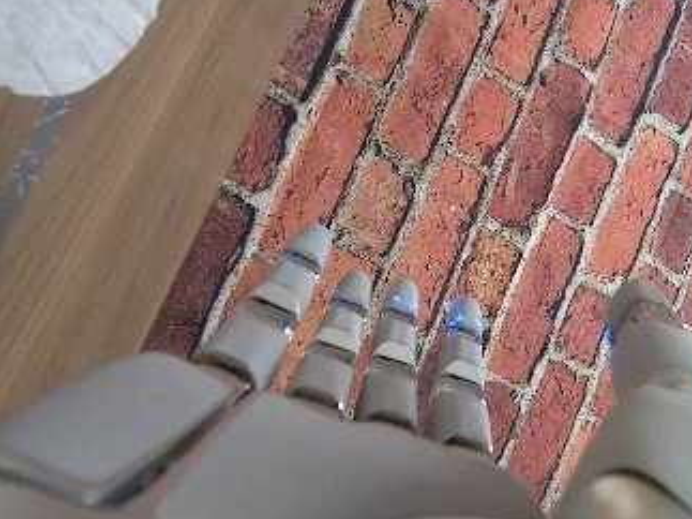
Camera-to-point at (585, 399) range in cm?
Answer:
49.9
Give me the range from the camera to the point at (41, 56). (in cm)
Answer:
17.8
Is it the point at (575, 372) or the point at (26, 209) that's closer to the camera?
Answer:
point at (26, 209)
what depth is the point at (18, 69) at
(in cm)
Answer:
16.6
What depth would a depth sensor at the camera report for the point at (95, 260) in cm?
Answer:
35.1
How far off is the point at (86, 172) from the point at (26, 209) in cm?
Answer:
4.0
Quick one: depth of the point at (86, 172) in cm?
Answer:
30.2
